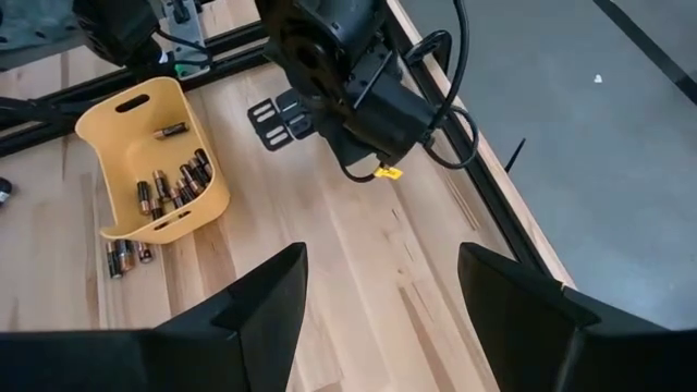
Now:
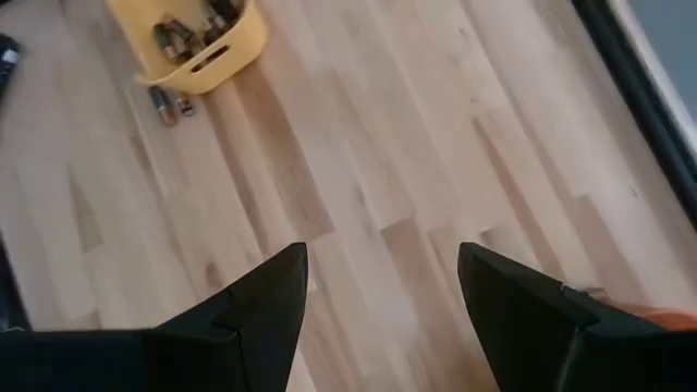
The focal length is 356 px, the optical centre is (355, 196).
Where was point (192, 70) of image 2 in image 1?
[155, 228]
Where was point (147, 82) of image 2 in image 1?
[110, 237]
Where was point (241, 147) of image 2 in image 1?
[188, 297]
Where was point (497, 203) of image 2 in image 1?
[420, 372]
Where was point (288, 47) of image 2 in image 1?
[246, 210]
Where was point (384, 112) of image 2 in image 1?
[323, 275]
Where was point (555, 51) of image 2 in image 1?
[469, 233]
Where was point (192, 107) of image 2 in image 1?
[151, 255]
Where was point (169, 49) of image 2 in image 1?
[144, 203]
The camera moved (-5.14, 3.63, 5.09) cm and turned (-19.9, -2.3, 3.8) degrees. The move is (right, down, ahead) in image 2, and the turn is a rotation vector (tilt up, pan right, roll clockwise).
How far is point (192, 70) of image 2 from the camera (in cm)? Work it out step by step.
Same point in image 1: (155, 228)
Lens distortion: small
Without the rotation = (155, 228) rotated by (19.9, 2.3, -3.8) degrees = (168, 116)
Disparity in y = 116 - 70 = 46 px
Pixels from centre = 116 - 196 = -80 px
Depth = (focal length * move down - pixels from centre * move ahead) / disparity = (356 * 3.63 - (-80) * 5.09) / 46 = (1292.28 - (-407.2)) / 46 = 1699.48 / 46 = 36.9 cm
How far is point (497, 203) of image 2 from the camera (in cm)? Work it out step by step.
Same point in image 1: (420, 372)
Lens distortion: small
Without the rotation = (420, 372) rotated by (19.9, 2.3, -3.8) degrees = (435, 232)
Disparity in x = 435 - 497 = -62 px
Pixels from centre = 435 - 355 = 80 px
Depth = (focal length * move right - pixels from centre * move ahead) / disparity = (356 * (-5.14) - 80 * 5.09) / (-62) = (-1829.84 - 407.2) / (-62) = -2237.04 / (-62) = 36.1 cm
